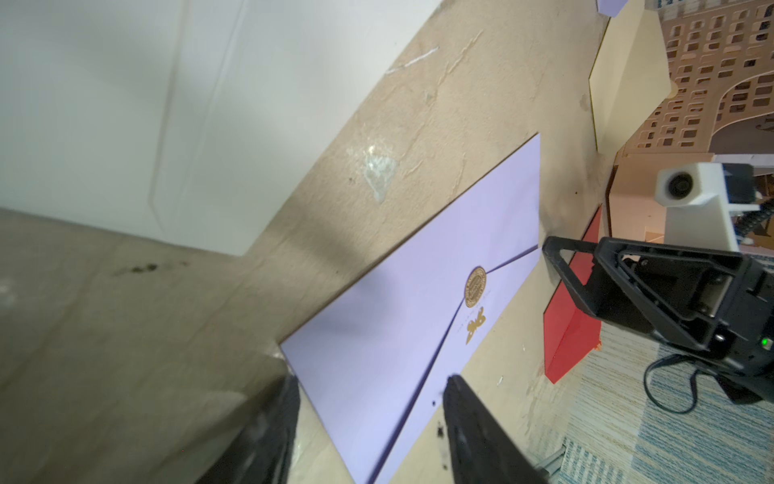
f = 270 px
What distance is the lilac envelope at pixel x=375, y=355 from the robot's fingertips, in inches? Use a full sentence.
The distance separating the lilac envelope at pixel x=375, y=355 from the fingertips is 1.1 inches.
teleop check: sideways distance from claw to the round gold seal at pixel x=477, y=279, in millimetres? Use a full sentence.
The arm's lateral step to align the jaws with the round gold seal at pixel x=477, y=279 is 66 millimetres to the right.
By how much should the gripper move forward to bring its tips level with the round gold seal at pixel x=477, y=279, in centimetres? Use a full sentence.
The approach-axis offset between the TCP and the round gold seal at pixel x=477, y=279 is 8.0 centimetres.
